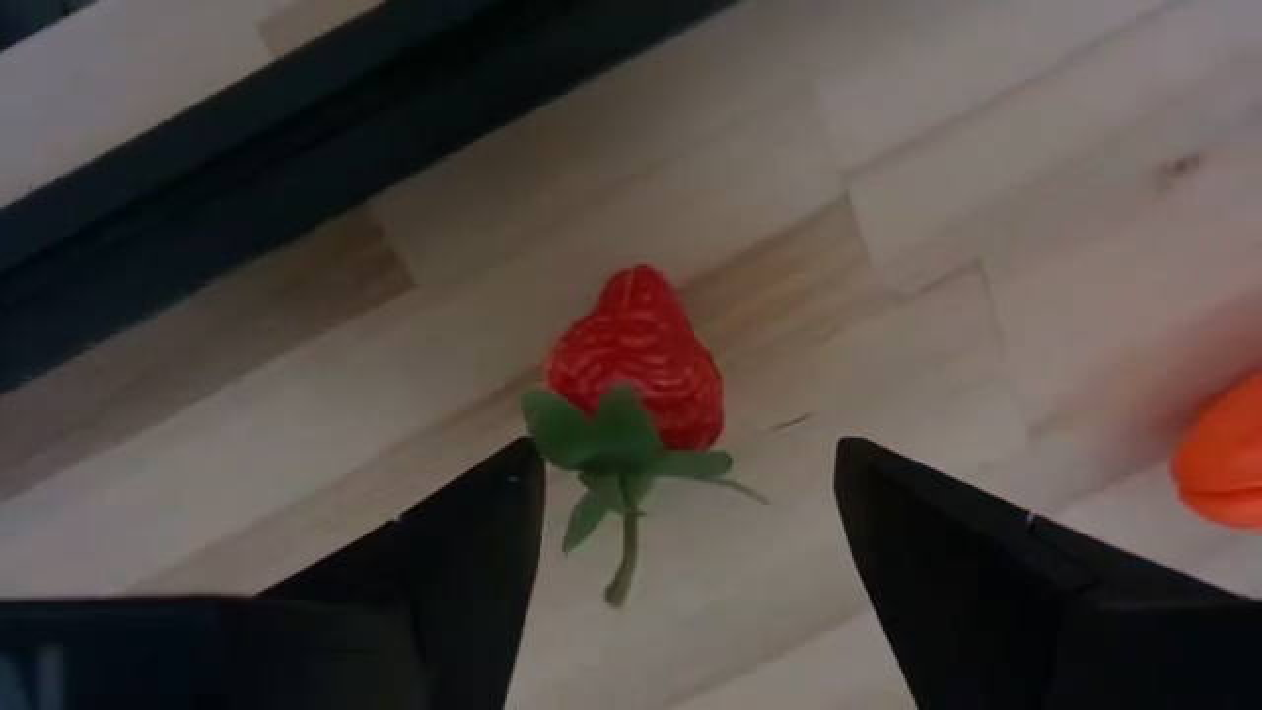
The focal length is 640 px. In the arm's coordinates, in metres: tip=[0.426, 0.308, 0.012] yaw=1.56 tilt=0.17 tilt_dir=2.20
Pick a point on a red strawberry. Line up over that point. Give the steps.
Red strawberry: at (635, 373)
Spot straight below the gripper: (694, 471)
Gap right in the image ≈ -0.011 m
Gap up in the image ≈ 0.020 m
Image right, in the arm's axes = (cos(yaw), sin(yaw)) = (cos(1.56), sin(1.56)) = (0.011, 1.000)
Image up, in the arm's axes = (-sin(yaw), cos(yaw)) = (-1.000, 0.011)
Move = gap right × image right + gap up × image up = -0.011 × (0.011, 1.000) + 0.020 × (-1.000, 0.011) = (-0.020, -0.011) m
New position = tip + move = (0.426, 0.308) + (-0.020, -0.011) = (0.406, 0.297) m
Distance to move = √((-0.020)² + (-0.011)²) = 0.023 m
Lined up before the move (within 0.02 m)? 0.023 ≥ 0.02, so no
